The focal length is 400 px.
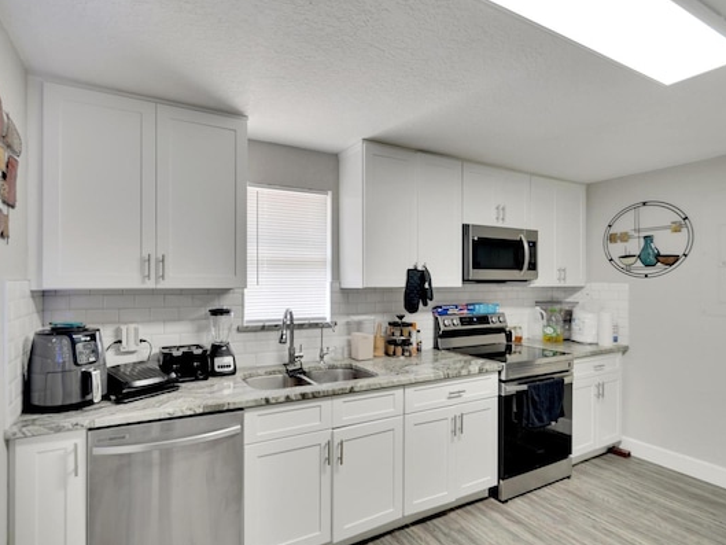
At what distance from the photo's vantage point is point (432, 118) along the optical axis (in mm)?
2367

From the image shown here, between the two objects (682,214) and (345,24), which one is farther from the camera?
(682,214)

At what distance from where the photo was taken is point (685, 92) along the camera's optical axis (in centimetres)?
209

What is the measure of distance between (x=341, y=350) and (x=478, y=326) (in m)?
1.28

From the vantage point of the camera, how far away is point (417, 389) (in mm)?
2441

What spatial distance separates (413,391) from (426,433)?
0.93 ft

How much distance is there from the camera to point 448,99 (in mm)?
2116

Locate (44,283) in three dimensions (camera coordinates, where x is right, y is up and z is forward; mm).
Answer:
(-1454, -50, 1732)

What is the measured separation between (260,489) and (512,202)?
2860 millimetres

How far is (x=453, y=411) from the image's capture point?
259cm

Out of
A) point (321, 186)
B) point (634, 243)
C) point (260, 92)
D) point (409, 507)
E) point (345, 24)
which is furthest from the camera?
point (634, 243)

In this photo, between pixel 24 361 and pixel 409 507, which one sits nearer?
pixel 24 361

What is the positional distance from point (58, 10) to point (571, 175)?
372cm

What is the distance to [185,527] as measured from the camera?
1.74m

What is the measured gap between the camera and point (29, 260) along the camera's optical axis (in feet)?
5.58

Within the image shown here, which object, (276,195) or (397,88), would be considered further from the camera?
(276,195)

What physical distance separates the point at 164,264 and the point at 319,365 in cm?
118

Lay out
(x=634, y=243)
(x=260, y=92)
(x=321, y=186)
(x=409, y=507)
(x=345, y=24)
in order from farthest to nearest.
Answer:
(x=634, y=243)
(x=321, y=186)
(x=409, y=507)
(x=260, y=92)
(x=345, y=24)

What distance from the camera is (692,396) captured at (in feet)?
10.9

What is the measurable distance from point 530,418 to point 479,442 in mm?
439

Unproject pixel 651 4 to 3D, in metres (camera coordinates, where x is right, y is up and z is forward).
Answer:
(0.95, 0.89, 1.40)

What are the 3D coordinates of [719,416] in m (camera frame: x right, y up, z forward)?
(2.66, -1.08, 3.18)

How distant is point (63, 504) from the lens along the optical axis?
152 centimetres
